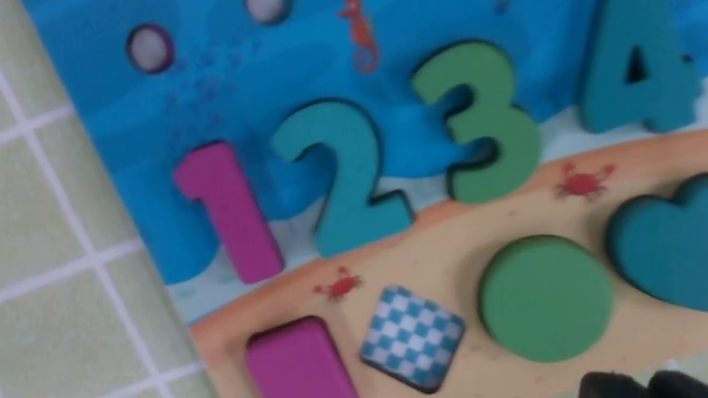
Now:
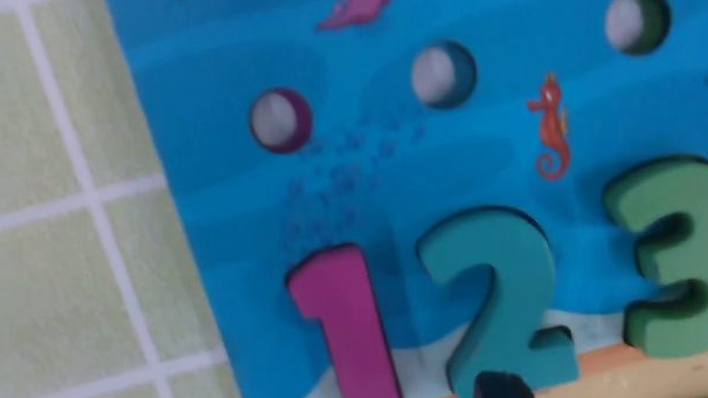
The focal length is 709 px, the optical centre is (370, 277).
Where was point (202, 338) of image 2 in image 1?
[124, 230]
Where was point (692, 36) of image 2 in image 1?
out of view
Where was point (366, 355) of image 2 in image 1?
[243, 226]
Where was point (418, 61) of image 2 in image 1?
out of view
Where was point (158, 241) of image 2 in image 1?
[79, 156]
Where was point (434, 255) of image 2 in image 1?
[281, 142]
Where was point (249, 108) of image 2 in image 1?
[125, 40]
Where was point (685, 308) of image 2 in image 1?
[486, 162]
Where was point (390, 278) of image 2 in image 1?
[256, 164]
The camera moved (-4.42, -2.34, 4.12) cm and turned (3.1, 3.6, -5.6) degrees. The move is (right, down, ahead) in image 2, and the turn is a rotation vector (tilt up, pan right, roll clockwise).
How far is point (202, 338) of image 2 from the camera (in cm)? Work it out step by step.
Match in image 1: (124, 230)
Lens distortion: small
Without the rotation = (124, 230) rotated by (-3.1, -3.6, 5.6) degrees = (78, 241)
Disparity in x = 78 - 202 = -124 px
Pixels from centre = 78 - 370 = -292 px
Depth = (focal length × move right - pixels from centre × move ahead) / disparity = (709 × (-4.42) - (-292) × 4.12) / (-124) = (-3133.78 - (-1203.04)) / (-124) = -1930.74 / (-124) = 15.6 cm
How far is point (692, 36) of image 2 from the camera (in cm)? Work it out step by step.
Match in image 1: out of view, so can't triangulate
Depth by eye ≈ 13.9 cm
